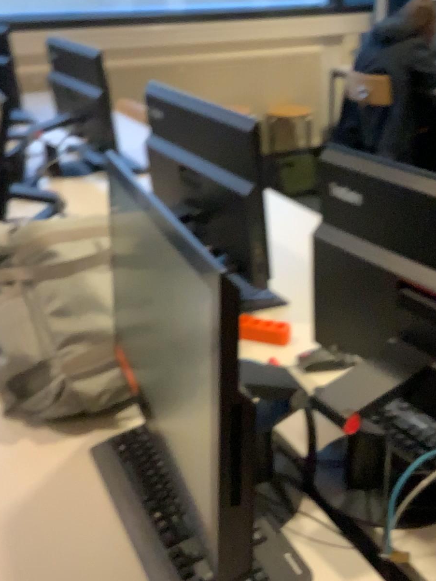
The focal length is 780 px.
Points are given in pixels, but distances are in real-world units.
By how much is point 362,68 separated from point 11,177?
278 cm

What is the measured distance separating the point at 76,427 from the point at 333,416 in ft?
1.59

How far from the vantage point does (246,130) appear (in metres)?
1.63

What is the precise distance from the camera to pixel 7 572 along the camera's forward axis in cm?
108

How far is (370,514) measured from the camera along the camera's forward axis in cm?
112

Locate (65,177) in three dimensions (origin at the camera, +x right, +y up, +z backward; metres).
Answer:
(-0.55, 0.41, -2.83)

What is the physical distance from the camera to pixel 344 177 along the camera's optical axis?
1.26 meters

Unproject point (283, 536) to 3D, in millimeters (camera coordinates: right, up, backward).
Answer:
(90, -338, -1092)

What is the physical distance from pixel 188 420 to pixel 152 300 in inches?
6.4

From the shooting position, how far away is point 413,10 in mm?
4639

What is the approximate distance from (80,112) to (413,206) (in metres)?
2.00

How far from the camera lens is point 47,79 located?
292 centimetres

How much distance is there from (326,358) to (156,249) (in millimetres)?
588

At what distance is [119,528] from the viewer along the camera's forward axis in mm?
1151

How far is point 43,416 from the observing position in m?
1.40

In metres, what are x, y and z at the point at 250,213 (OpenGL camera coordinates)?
(0.07, 0.17, -1.69)

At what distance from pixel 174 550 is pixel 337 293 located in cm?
50

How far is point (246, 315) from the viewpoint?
1.61 meters
